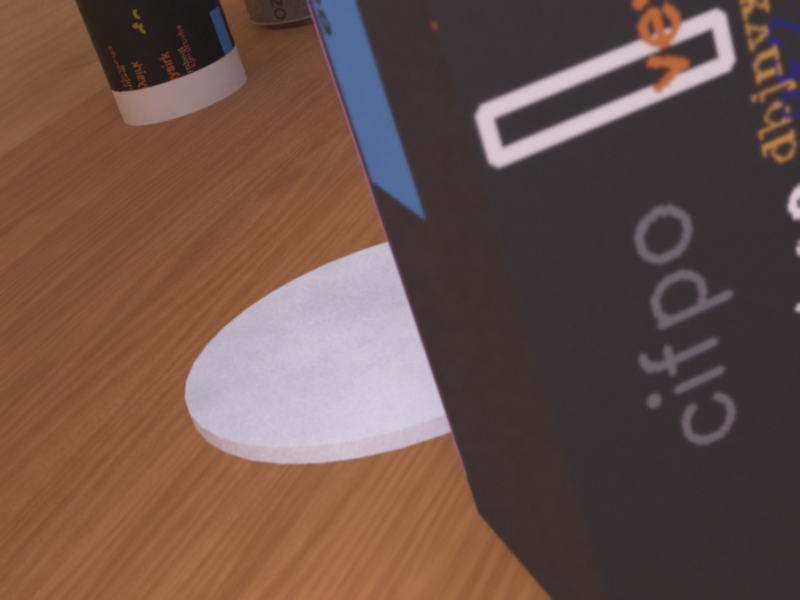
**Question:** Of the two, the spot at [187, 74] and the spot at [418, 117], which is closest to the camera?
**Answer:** spot at [418, 117]

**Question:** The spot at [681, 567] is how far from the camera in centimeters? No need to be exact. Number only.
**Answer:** 19

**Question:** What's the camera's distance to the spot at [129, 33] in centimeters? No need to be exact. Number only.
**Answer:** 55

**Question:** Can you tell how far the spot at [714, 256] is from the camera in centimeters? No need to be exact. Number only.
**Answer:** 17

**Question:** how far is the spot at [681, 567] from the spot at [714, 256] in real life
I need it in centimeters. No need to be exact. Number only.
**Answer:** 4

